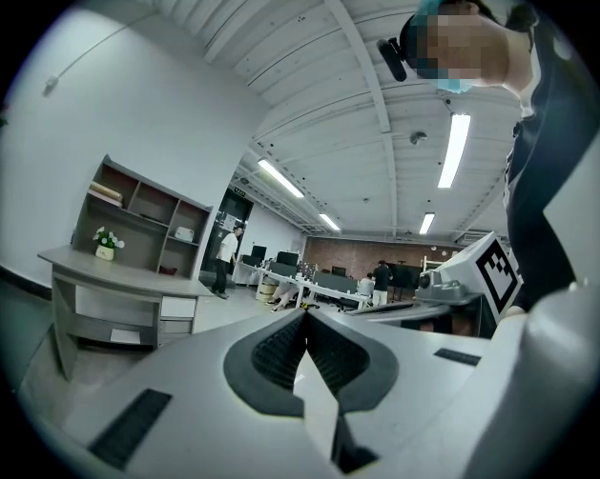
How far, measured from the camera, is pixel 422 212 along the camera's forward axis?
2961 mm

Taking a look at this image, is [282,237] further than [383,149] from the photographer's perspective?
Yes

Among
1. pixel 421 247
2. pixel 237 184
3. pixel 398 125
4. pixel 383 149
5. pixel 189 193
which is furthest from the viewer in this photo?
pixel 421 247

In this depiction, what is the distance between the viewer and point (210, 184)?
1133 mm

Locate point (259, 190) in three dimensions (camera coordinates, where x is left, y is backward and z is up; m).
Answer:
(1.210, -4.102, 1.470)

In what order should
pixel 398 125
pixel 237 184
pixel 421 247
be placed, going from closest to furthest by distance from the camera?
pixel 398 125, pixel 237 184, pixel 421 247

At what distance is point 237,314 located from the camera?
219.8 centimetres

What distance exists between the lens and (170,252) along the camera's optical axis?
0.900 metres

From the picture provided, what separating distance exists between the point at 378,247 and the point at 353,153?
11.761 ft

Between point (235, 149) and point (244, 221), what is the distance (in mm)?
3431

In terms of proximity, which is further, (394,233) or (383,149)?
(394,233)

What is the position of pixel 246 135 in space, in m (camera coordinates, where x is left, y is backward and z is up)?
(0.602, -1.343, 1.167)

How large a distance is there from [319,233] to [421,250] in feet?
12.185

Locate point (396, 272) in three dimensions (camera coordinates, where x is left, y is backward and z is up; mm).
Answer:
(-3110, -4022, -1083)

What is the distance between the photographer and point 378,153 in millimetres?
1876

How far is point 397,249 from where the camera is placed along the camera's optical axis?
4.274 m

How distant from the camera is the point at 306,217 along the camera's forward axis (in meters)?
4.815

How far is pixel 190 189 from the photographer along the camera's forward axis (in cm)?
99.9

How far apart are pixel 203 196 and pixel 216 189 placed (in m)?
0.138

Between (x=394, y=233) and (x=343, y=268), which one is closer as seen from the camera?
(x=394, y=233)

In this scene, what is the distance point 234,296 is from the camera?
10.240 feet

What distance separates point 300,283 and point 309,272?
0.398 m

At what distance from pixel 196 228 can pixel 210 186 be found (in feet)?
1.309
